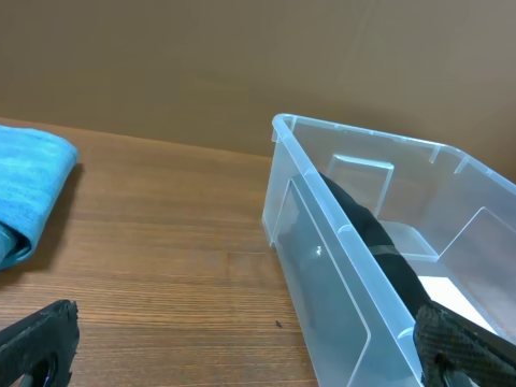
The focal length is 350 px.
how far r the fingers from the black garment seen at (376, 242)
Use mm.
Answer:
266 millimeters in a straight line.
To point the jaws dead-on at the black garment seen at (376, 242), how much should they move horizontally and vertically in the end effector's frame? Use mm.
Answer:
It's 122 millimeters to the right and 115 millimeters down.
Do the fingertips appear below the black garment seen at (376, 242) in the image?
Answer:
Yes.
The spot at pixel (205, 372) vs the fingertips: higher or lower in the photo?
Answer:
The spot at pixel (205, 372) is lower in the photo.
